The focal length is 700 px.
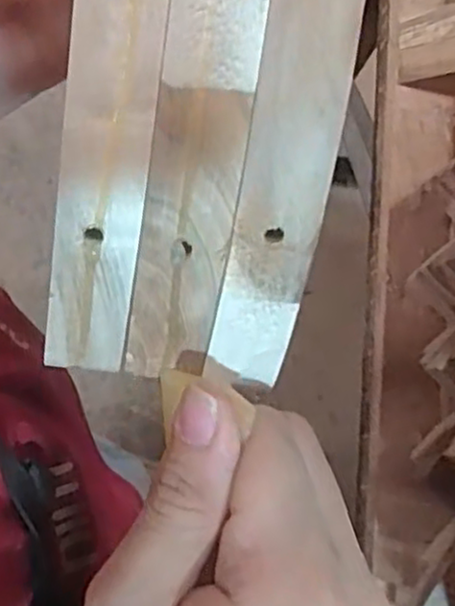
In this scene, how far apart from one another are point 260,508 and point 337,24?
104mm

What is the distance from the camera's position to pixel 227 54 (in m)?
0.139

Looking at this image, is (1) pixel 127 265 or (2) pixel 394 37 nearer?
(1) pixel 127 265

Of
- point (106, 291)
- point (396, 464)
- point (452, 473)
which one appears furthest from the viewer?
point (396, 464)

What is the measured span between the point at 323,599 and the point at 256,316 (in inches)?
2.37

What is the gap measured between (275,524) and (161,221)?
0.069 meters

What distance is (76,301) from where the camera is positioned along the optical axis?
0.166 metres

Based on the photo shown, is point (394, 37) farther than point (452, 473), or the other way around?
point (394, 37)

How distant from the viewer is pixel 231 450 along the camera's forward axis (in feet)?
0.537

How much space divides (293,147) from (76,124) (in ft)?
0.153

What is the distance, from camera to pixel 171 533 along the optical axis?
0.163 metres

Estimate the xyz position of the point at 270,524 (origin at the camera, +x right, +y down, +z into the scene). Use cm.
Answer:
(0.8, 4.7, 15.8)

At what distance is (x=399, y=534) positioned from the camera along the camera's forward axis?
0.511m

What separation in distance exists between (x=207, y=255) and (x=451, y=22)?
0.472 m

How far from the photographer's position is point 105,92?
0.139 meters

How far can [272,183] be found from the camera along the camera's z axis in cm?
15.2

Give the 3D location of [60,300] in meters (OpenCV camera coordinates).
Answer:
(-0.040, -0.001, 0.166)

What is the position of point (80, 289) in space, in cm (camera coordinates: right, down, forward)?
(-3.5, -0.4, 16.4)

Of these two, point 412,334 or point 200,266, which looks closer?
point 200,266

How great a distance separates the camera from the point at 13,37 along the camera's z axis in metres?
0.169

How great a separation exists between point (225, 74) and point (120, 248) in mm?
46

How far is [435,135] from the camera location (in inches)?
22.20

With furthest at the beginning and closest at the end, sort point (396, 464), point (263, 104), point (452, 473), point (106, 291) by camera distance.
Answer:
point (396, 464)
point (452, 473)
point (106, 291)
point (263, 104)
